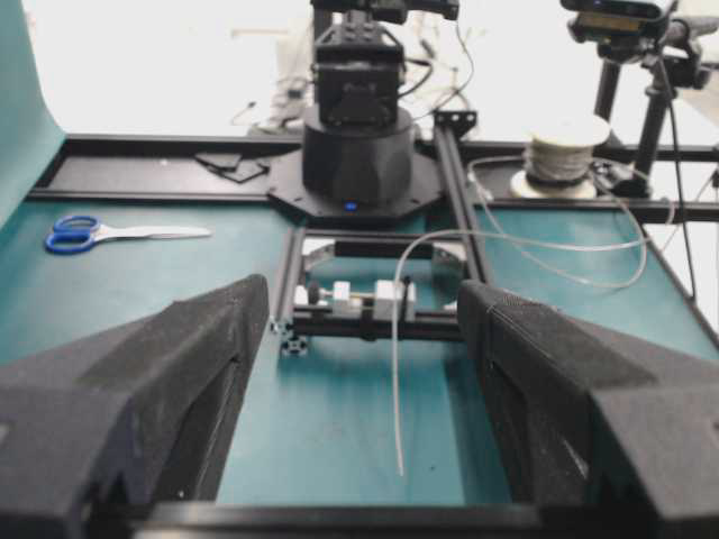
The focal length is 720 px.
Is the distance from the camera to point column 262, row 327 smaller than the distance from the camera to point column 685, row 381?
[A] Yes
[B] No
B
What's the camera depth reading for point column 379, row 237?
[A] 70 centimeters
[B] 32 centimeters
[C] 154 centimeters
A
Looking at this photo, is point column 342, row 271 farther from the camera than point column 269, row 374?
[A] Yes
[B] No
A
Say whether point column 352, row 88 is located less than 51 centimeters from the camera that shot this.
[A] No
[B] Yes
A
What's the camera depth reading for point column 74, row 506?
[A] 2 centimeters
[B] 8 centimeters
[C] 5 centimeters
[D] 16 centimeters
B
